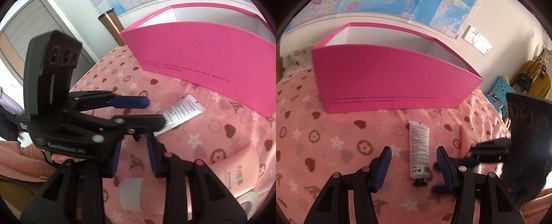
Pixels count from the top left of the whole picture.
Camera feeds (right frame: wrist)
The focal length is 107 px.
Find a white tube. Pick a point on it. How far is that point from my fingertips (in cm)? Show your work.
Where the fingertips would meet: at (414, 148), depth ≈ 13.1 cm
White tube: at (419, 150), depth ≈ 13.6 cm
Forward = object depth - fingertip depth = 13.6 - 13.1 = 0.5 cm
Right of the fingertips ≈ 0.7 cm
Down from the fingertips ≈ 0.4 cm
Straight-line distance = √(forward² + right² + down²) = √(0.5² + 0.7² + 0.4²) = 0.9 cm
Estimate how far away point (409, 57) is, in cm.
10.3
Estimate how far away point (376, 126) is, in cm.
14.8
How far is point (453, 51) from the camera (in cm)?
24.2
